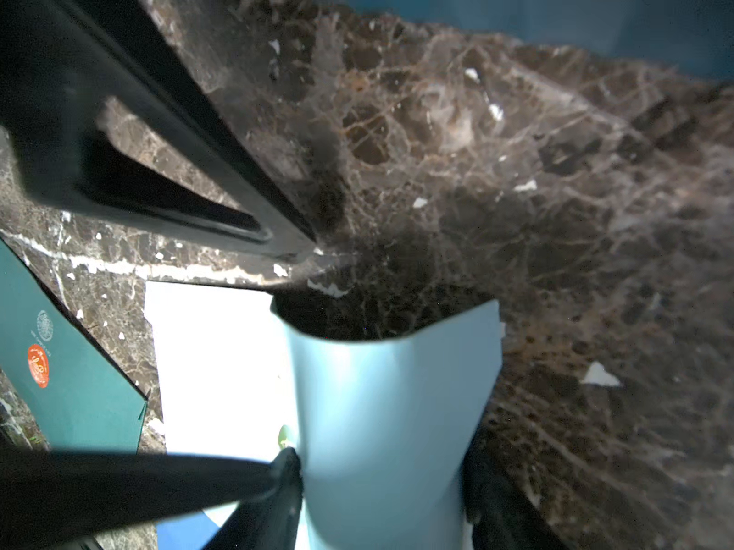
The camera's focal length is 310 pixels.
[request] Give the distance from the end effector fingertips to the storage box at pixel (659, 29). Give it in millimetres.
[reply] 122 mm
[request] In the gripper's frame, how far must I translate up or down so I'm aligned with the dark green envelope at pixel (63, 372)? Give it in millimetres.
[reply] down 57 mm
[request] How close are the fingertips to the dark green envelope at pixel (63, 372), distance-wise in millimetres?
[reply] 245 mm
